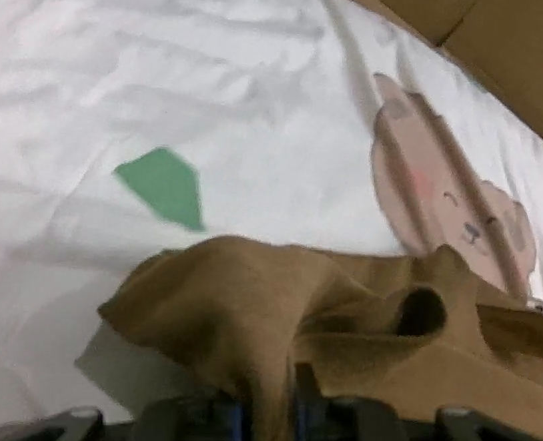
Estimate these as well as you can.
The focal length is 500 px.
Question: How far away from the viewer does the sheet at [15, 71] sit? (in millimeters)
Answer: Approximately 234 millimeters

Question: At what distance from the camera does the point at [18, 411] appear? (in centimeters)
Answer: Approximately 16.1 centimeters

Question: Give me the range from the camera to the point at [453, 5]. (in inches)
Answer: Approximately 19.7 inches

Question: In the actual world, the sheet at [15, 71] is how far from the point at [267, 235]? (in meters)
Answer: Approximately 0.166 meters

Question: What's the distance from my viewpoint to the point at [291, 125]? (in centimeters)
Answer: Approximately 31.2 centimeters

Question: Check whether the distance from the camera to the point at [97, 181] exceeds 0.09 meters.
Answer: Yes

